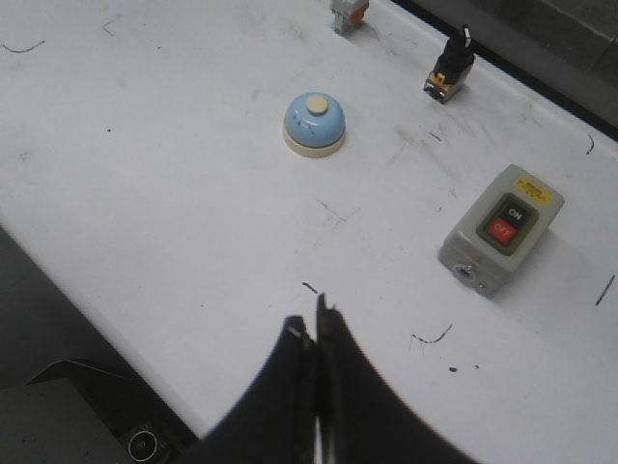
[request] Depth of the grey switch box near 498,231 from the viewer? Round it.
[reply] 15 in
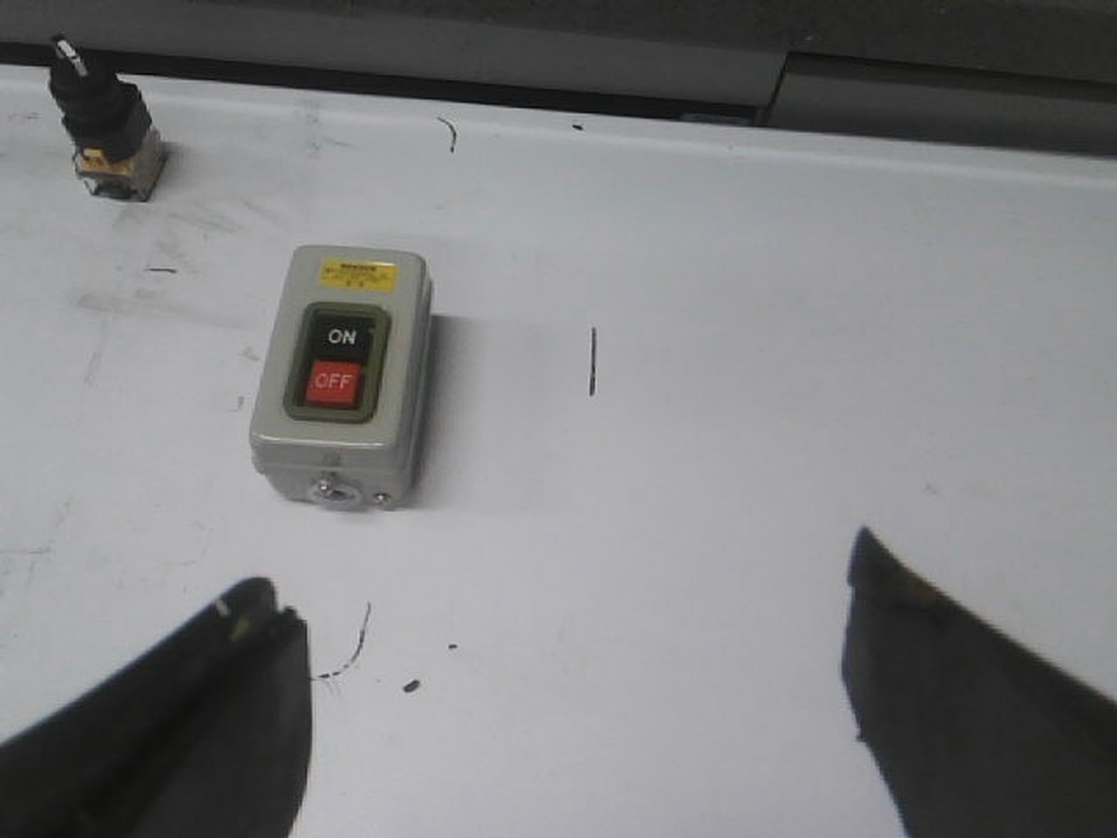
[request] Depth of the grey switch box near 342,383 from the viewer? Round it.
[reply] 13 in
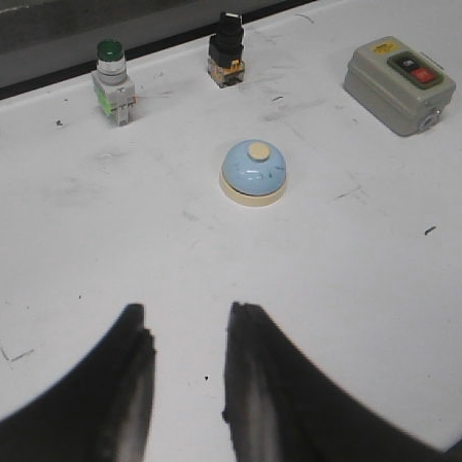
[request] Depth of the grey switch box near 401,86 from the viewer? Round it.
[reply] 20 in
